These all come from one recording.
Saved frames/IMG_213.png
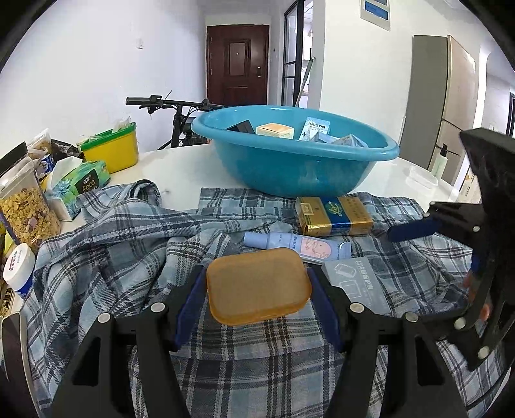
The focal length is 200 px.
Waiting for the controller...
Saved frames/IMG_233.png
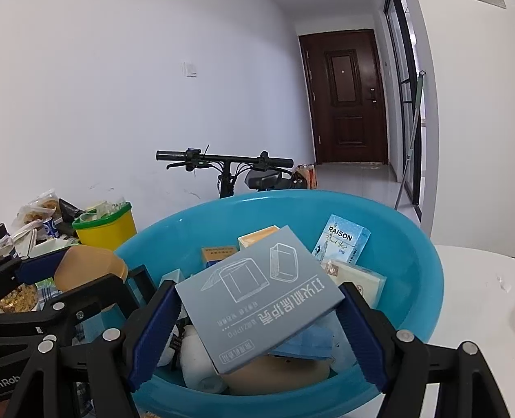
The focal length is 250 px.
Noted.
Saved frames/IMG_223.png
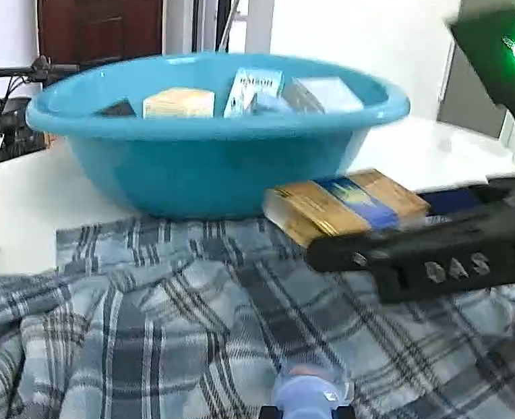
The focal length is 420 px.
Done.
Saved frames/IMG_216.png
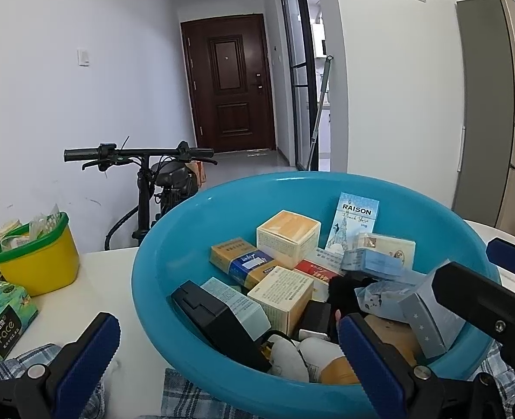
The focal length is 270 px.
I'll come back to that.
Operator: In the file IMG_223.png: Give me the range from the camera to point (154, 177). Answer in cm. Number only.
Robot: 28.2
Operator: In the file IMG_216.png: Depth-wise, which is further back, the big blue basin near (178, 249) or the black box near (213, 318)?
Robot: big blue basin
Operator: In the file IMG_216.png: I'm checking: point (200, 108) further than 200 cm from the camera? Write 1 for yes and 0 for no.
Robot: 1
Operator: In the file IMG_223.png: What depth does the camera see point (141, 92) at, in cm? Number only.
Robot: 47.7
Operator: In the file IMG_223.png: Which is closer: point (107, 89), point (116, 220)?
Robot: point (116, 220)
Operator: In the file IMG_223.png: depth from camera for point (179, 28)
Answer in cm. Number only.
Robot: 326.4
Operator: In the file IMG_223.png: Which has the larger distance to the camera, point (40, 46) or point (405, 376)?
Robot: point (40, 46)
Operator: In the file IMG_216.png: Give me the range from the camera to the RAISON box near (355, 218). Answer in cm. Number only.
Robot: 33.6
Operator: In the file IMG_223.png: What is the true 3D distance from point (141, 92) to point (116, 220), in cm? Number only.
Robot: 21.5
